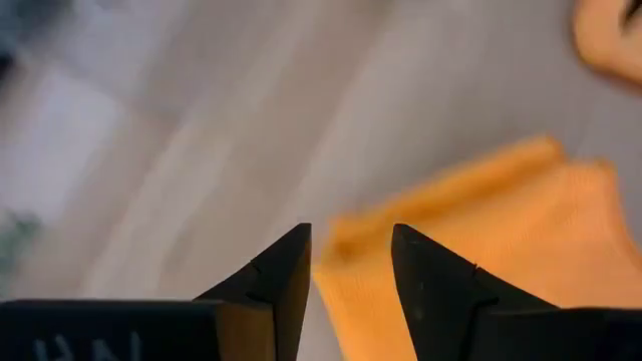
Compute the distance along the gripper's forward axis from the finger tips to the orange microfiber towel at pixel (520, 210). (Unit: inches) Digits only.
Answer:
2.4
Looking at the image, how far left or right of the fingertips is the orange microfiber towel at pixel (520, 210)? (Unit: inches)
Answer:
3.7 to the right
